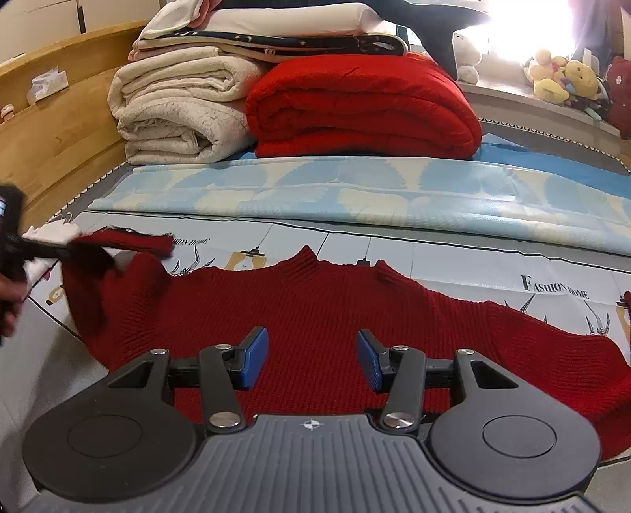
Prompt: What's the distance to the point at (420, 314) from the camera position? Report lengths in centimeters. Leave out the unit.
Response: 31.6

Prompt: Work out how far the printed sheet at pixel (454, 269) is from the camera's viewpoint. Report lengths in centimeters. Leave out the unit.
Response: 38.1

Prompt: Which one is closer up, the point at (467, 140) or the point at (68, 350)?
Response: point at (68, 350)

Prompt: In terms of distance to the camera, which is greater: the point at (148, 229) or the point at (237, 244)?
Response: point at (148, 229)

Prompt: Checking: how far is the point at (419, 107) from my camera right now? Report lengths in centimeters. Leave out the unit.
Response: 53.7

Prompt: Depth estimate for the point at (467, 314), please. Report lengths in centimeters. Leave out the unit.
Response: 30.5

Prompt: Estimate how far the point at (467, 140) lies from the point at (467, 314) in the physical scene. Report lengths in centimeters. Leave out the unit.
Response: 46.3

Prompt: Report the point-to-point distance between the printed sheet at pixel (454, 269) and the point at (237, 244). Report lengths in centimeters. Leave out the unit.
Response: 33.7

